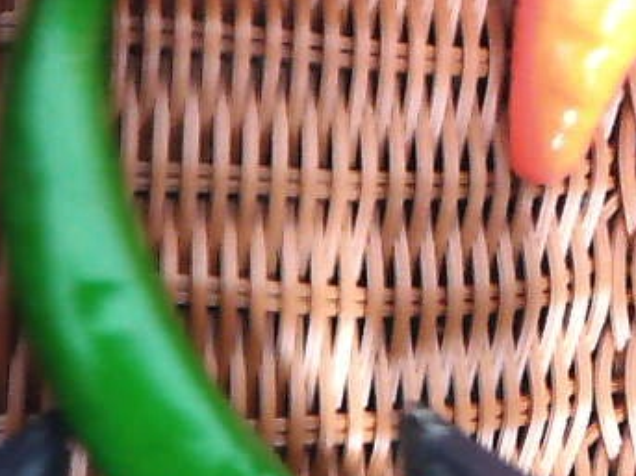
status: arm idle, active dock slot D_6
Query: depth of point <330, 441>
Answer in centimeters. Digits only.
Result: 15.5
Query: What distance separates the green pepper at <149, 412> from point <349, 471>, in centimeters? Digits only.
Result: 5.3
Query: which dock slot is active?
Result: The active dock slot is D_6.
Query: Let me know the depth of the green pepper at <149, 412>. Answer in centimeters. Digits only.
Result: 11.8
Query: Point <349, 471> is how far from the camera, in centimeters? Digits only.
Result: 15.7
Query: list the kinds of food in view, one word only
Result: peppers
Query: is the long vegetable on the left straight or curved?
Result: slightly curved
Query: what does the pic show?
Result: A curved green pepper on the left and the tip of an orange-red pepper at the top right, against a woven wicker surface, with dark gripper tips at the bottom edge.
